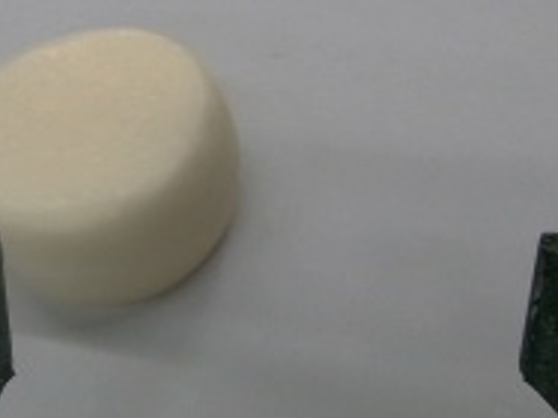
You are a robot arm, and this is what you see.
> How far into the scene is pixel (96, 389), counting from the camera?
13.9 cm
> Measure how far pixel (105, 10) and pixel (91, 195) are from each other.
11.1 cm
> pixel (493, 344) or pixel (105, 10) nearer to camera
pixel (493, 344)
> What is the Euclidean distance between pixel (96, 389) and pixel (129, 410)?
0.9 cm
